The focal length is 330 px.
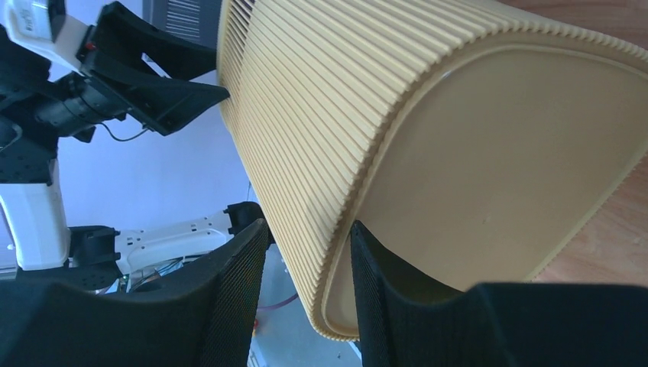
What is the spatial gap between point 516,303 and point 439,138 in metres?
0.104

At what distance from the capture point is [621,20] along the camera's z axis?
25.6 centimetres

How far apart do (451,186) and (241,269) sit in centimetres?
10.2

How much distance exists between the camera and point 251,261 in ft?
0.362

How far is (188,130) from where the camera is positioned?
82.9 centimetres

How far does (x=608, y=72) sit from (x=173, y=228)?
604 millimetres

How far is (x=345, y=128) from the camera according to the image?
13.9cm

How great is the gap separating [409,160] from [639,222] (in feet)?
0.785

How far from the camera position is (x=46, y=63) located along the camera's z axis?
321 millimetres

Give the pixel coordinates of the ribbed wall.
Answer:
[306, 115]

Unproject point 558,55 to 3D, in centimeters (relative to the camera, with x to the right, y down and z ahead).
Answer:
(8.9, -4.7, 12.1)

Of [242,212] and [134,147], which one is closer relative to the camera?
[242,212]

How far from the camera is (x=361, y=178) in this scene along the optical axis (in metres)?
0.132

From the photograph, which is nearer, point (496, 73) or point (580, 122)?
point (496, 73)

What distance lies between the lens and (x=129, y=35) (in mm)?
335

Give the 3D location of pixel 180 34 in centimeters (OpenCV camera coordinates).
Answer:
(-27.4, -28.8, 63.8)

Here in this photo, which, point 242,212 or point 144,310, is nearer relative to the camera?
point 144,310

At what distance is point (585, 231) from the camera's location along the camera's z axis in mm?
274
